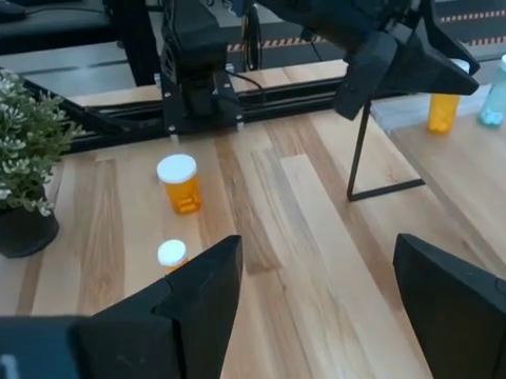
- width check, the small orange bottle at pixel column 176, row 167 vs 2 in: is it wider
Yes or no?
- No.
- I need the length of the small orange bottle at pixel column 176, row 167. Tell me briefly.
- It's 3.0 in long.
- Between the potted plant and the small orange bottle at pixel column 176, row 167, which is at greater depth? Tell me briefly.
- The small orange bottle is deeper.
